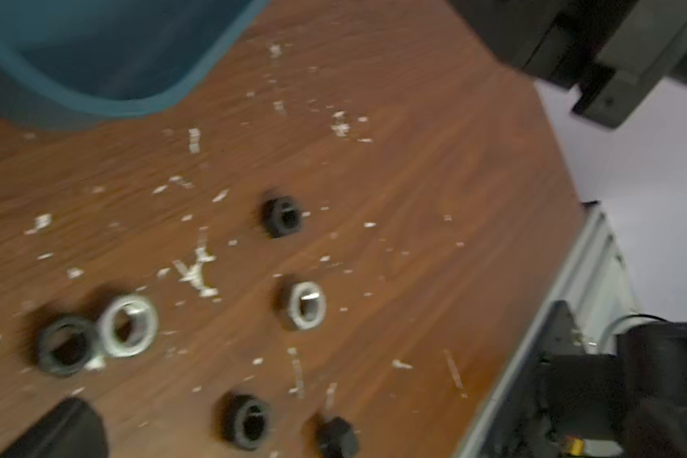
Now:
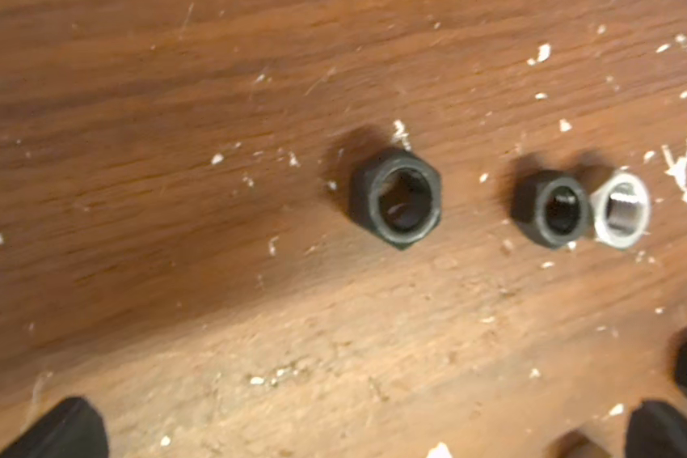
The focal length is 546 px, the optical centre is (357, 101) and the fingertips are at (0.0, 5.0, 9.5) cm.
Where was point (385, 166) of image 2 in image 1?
out of view
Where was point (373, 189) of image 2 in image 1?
out of view
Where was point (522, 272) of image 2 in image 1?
[52, 406]
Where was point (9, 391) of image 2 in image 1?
out of view
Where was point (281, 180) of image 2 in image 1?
out of view
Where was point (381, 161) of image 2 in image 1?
out of view
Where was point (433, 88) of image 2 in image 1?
out of view
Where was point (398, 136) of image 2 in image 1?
out of view
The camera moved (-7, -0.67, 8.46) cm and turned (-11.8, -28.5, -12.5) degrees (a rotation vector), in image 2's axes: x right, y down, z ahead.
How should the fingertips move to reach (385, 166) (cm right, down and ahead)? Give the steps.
Same point in image 1: out of view, so can't triangulate
Depth by eye ≈ 14.7 cm
Right of the camera ≈ 0.7 cm
Down from the camera ≈ 1.6 cm
From the fingertips = (right, down, depth) - fingertips = (0.7, 1.6, 14.7) - (0.0, 5.0, 9.5) = (0.7, -3.4, 5.2) cm
Would the fingertips close on that exact spot? no
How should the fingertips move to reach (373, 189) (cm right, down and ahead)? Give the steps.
Same point in image 1: out of view, so can't triangulate
Depth by eye ≈ 14.5 cm
Right of the camera = (x - centre x) * depth / focal length = (373 - 357) * 14.5 / 546 = 0.4 cm
Down from the camera = (y - centre y) * depth / focal length = (189 - 101) * 14.5 / 546 = 2.3 cm
From the fingertips = (right, down, depth) - fingertips = (0.4, 2.3, 14.5) - (0.0, 5.0, 9.5) = (0.4, -2.7, 5.0) cm
Would the fingertips close on that exact spot? no
